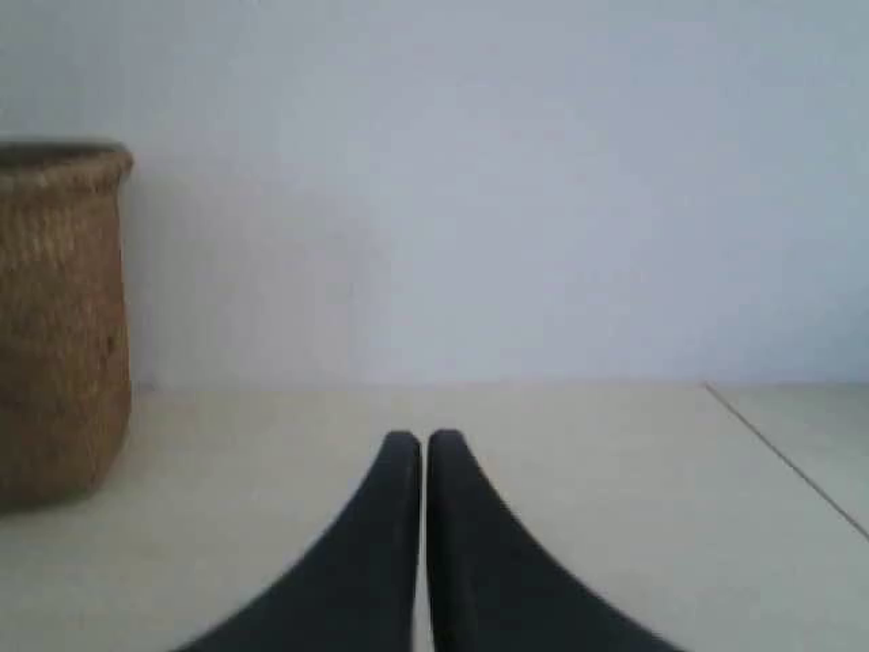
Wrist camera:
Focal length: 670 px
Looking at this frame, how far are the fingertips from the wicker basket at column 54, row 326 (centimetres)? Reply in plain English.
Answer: 43.3 cm in a straight line.
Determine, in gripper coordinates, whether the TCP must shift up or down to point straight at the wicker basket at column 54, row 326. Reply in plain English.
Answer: You'd move down.
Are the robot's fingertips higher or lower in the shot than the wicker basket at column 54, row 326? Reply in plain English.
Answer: The robot's fingertips are lower in the shot.
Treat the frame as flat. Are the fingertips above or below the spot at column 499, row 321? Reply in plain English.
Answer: The fingertips appear below the spot at column 499, row 321 in the frame.
